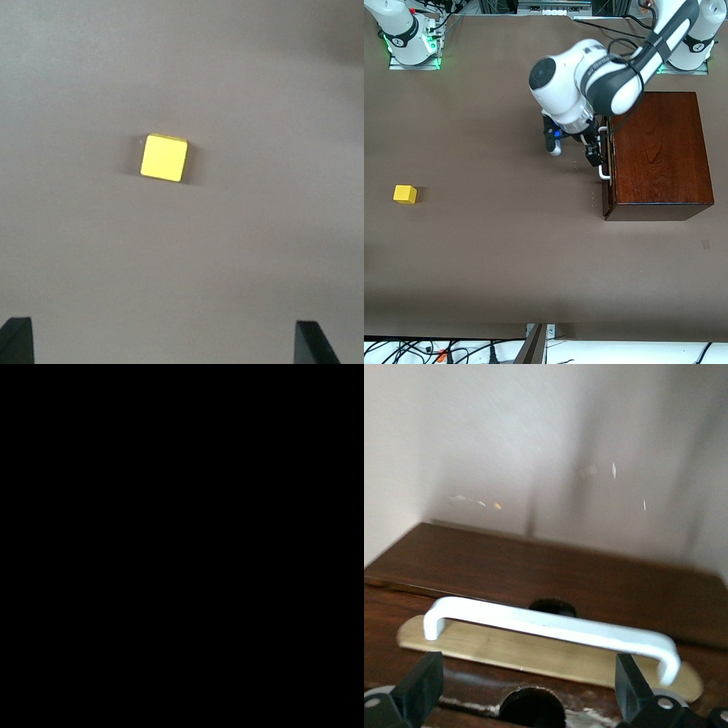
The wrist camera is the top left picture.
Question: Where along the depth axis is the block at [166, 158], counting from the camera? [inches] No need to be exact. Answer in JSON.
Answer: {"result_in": 22}

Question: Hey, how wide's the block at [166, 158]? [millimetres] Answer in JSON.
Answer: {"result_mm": 54}

